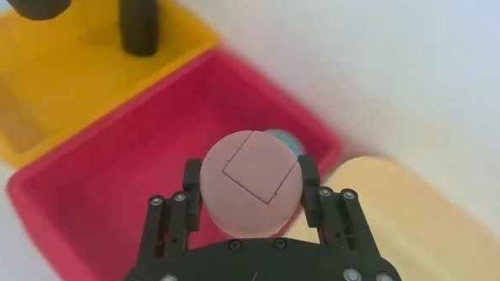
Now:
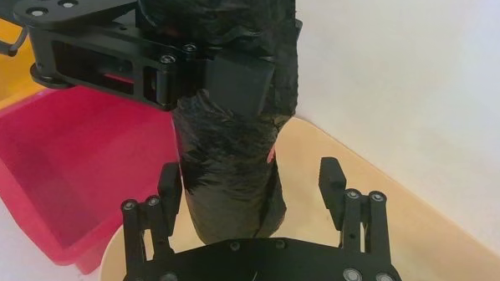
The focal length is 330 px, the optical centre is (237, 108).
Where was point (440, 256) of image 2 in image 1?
out of view
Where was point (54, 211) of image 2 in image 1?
[109, 272]
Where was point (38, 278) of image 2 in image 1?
out of view
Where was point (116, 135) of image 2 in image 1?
[166, 170]
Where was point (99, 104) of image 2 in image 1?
[143, 132]
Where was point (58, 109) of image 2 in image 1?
[102, 147]
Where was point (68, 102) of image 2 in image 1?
[113, 137]
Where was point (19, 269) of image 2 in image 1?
out of view
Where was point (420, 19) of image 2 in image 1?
out of view
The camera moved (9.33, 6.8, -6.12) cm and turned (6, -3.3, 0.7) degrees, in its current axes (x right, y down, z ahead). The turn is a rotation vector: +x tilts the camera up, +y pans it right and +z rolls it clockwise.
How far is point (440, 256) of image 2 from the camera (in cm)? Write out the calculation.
In image 1: out of view, so can't triangulate
Depth ~ 29.6 cm
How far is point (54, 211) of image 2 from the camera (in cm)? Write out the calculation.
In image 1: (109, 272)
Lens distortion: small
With the camera's turn undone = (109, 272) rotated by (-6, 3.3, -0.7) degrees = (126, 315)
Parallax in y = 315 - 211 = 104 px
Pixels from centre = 315 - 108 = 207 px
Depth = (focal length * move down - pixels from centre * move ahead) / parallax = (330 * 6.8 - 207 * (-6.12)) / 104 = (2244 - (-1266.84)) / 104 = 3510.84 / 104 = 33.8 cm
